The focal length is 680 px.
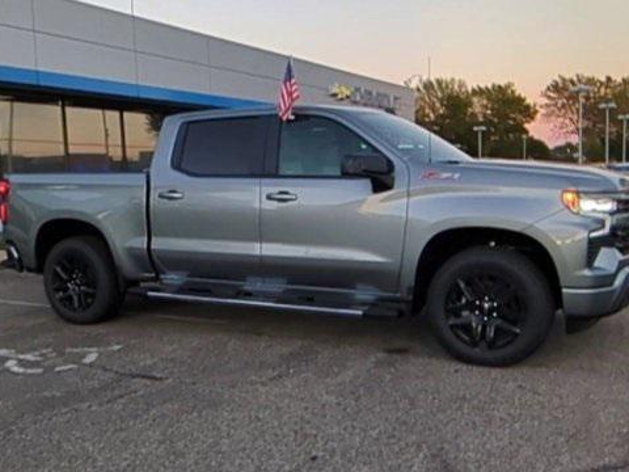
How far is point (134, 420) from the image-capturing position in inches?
172

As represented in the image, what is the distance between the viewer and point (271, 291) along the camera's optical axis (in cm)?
597

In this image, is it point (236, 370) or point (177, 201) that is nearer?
point (236, 370)

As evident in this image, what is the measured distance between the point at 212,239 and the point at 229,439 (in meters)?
2.49

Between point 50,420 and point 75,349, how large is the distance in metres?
1.72

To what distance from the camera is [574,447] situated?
381cm

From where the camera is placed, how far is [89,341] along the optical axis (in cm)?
633

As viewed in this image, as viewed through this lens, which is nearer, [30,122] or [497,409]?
[497,409]

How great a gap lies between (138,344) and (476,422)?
328cm

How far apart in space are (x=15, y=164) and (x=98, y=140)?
2.92 metres

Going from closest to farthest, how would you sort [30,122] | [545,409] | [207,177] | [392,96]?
[545,409]
[207,177]
[30,122]
[392,96]

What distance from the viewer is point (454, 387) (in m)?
4.84

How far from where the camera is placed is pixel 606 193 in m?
4.96

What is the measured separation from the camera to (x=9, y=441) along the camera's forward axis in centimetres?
409

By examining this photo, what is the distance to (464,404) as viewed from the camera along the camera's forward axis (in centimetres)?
450

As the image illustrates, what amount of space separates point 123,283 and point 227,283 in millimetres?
1241

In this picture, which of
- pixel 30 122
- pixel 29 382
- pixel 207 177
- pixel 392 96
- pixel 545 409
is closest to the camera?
pixel 545 409

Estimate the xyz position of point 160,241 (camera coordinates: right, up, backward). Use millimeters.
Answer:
(-1445, -55, -6421)

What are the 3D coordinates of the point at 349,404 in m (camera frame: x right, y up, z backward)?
(0.23, -1.12, -4.55)

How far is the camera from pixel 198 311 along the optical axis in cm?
749

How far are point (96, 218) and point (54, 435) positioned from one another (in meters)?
2.94

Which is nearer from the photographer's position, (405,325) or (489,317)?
(489,317)

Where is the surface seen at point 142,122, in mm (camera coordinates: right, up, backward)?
(-5391, 3547, -21401)
